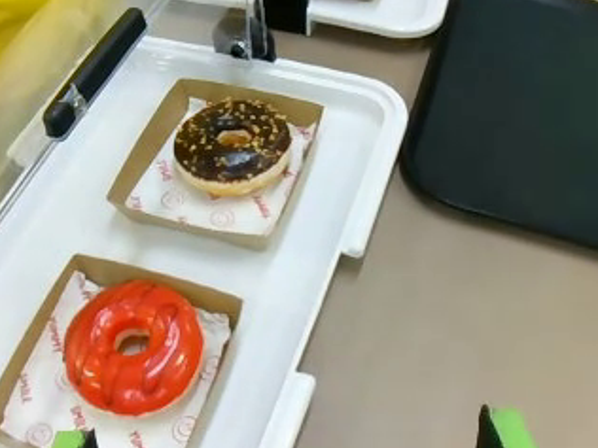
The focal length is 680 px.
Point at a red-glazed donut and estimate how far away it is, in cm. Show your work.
Position in the image: (125, 384)
Endpoints: (65, 347), (201, 347)
Span in the image = 201 − 65 = 136 px
Real span ≈ 8.9 cm
Distance = focal length × real span ÷ span in the image = 680 × 8.9 ÷ 136 = 44.5 cm
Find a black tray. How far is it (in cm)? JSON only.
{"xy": [549, 123], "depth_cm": 56.3}
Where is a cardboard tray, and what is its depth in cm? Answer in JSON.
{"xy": [301, 114], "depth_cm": 55.8}
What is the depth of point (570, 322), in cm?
45.6
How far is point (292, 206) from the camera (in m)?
0.519
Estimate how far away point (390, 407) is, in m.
0.431
